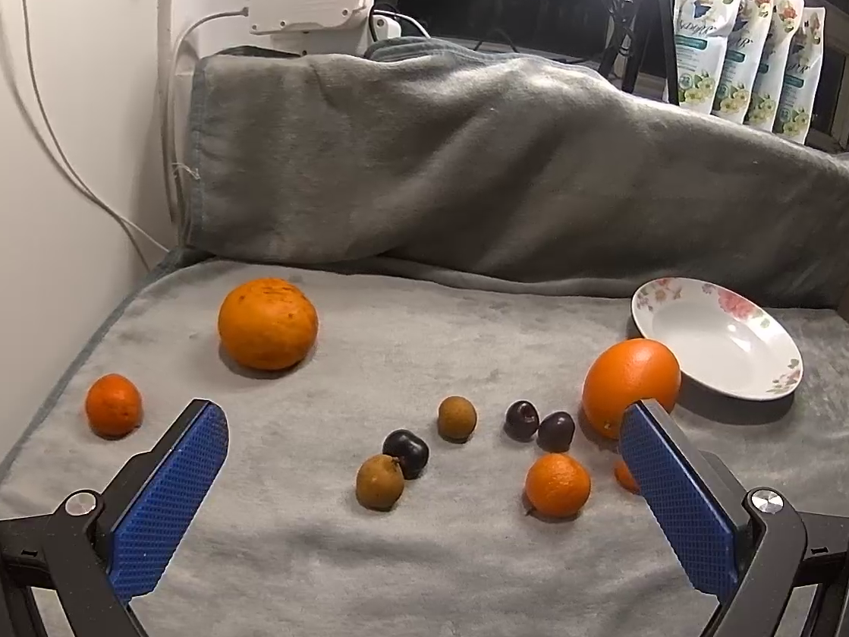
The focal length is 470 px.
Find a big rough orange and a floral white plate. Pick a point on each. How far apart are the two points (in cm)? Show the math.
Big rough orange: at (267, 324), depth ≈ 29.8 cm
Floral white plate: at (715, 347), depth ≈ 37.1 cm
Gap in the image plane ≈ 37.7 cm
Depth gap = 37.1 − 29.8 = 7.3 cm
Total distance = √(gap in the image plane² + depth gap²) = √(37.7² + 7.3²) = 38.4 cm
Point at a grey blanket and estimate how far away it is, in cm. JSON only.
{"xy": [434, 597], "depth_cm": 18.2}
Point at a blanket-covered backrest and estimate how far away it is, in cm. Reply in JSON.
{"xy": [510, 172], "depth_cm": 40.0}
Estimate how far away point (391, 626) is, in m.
0.167
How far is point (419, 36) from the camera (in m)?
0.367
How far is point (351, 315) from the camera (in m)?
0.383
